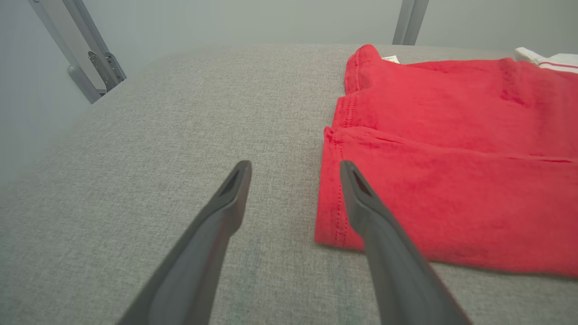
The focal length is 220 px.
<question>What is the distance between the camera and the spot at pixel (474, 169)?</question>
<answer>The camera is 143 millimetres from the spot at pixel (474, 169).</answer>
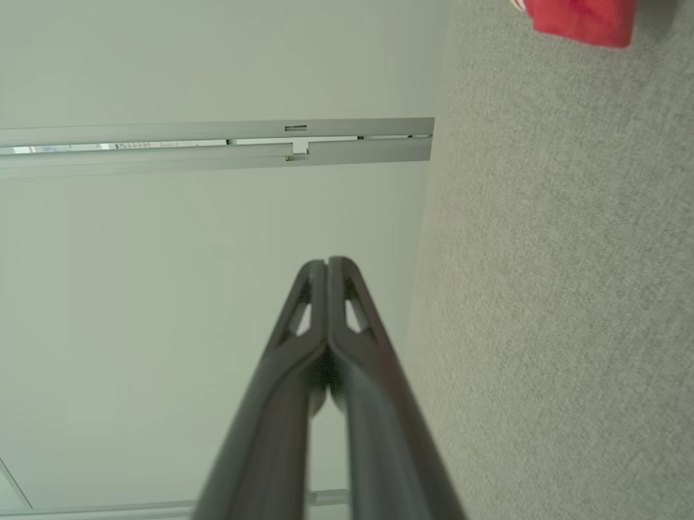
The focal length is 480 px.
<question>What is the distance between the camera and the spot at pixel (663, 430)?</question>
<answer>The camera is 179 millimetres from the spot at pixel (663, 430).</answer>
